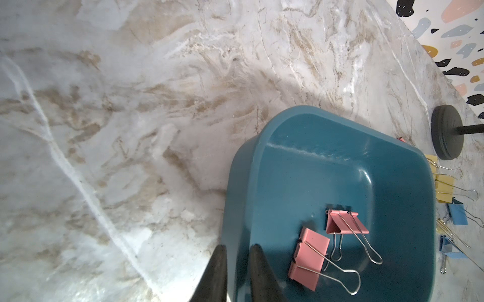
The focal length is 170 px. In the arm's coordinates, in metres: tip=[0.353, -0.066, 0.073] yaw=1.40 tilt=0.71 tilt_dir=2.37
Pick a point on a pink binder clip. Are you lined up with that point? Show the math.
Pink binder clip: at (309, 258)
Spot straight below the gripper: (209, 222)
Offset right in the picture ~ 0.104 m
Offset up in the picture ~ -0.042 m
Picture right, in the arm's axes = (cos(yaw), sin(yaw)) = (cos(1.40), sin(1.40)) = (0.170, 0.985)
Picture up, in the arm's axes = (-sin(yaw), cos(yaw)) = (-0.985, 0.170)
Move = offset right * picture right + offset up * picture up = 0.104 * (0.170, 0.985) + (-0.042) * (-0.985, 0.170) = (0.059, 0.095) m
Target = tip + move = (0.353, -0.066) + (0.059, 0.095) = (0.412, 0.029) m
Distance to move = sqrt(0.059**2 + 0.095**2) = 0.112 m
Lined up (within 0.02 m)? 0.112 >= 0.02, so no
